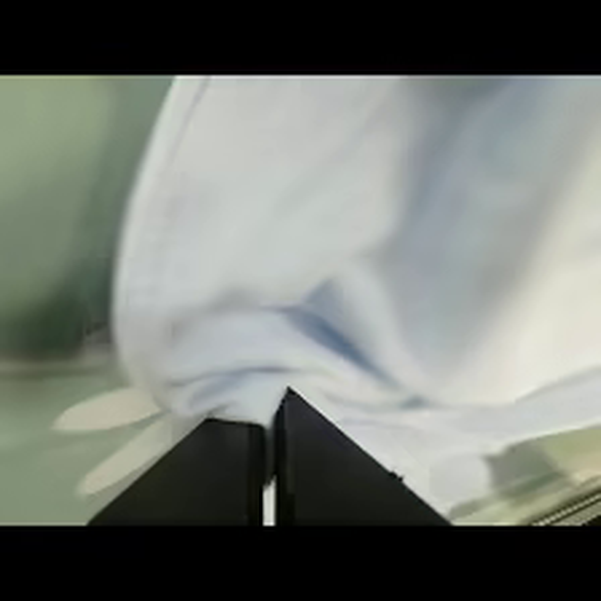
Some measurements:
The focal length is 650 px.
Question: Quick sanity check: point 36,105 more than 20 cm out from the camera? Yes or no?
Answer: no

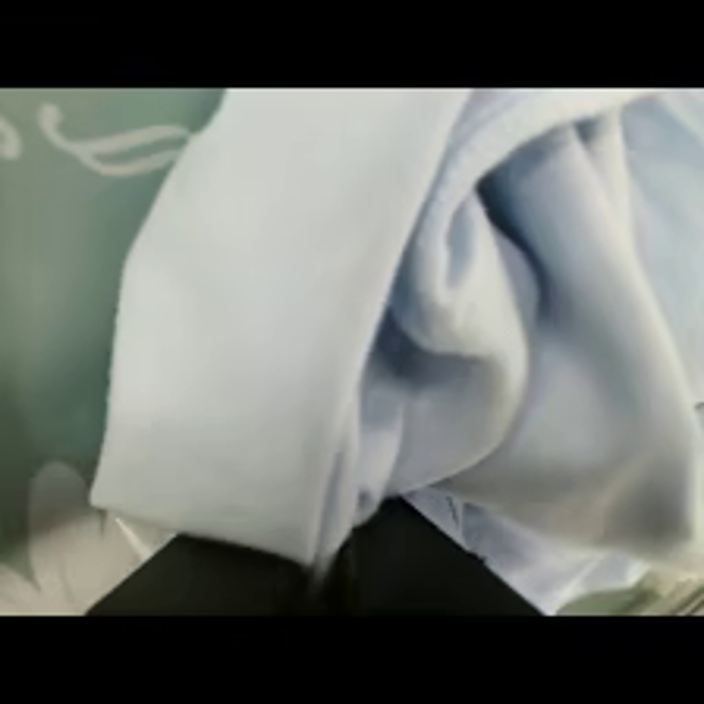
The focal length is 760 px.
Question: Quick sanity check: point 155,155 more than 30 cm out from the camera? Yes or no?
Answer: no

